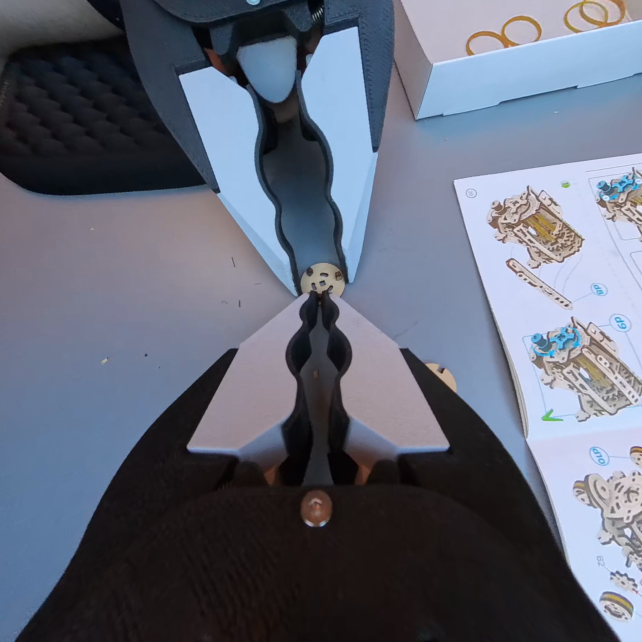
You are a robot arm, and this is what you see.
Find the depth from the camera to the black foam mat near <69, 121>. 17.2 centimetres
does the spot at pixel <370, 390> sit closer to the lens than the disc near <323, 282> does Yes
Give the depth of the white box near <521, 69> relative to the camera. 16.0 centimetres
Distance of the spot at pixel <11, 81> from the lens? 18.2 centimetres
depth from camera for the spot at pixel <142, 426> 14.7 centimetres
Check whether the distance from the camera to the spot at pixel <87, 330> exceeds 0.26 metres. No
